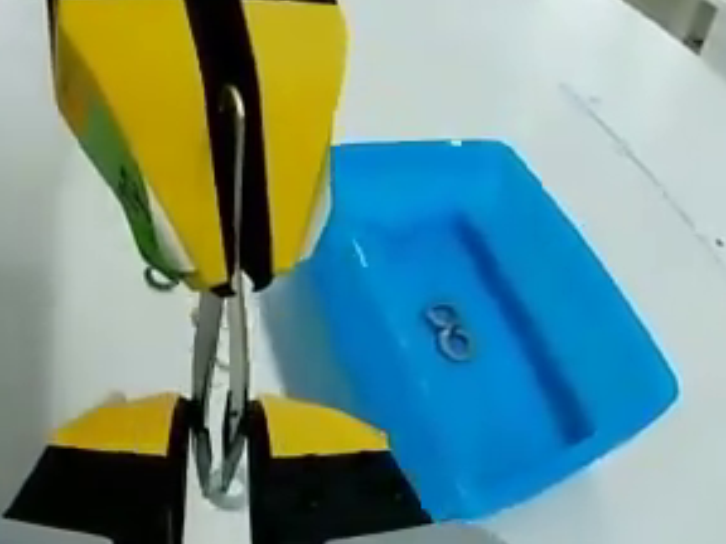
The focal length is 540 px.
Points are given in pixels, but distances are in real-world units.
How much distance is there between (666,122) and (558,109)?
0.645 ft

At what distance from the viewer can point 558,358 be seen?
25.4 cm

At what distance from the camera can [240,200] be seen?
0.079 m

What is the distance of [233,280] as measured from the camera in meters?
0.083

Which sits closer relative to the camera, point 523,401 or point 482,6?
point 523,401

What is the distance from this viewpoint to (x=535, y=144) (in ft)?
1.322

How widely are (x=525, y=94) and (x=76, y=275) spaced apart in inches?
16.11

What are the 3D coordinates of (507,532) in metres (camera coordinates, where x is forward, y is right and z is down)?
(0.197, 0.065, 0.109)

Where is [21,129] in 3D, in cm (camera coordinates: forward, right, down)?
(25.5, -19.7, -7.8)

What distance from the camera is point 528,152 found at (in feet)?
1.283

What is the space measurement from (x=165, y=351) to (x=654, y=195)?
0.402m

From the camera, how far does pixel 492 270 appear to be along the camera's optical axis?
28.6 cm

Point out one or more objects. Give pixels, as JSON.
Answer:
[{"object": "tweezers", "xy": [220, 384]}]

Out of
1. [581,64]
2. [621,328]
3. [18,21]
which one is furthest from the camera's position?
[581,64]

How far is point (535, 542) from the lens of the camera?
19.7 cm

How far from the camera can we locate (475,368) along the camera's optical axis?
243 millimetres

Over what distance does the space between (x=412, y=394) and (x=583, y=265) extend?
0.116 m

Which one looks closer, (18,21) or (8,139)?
(8,139)
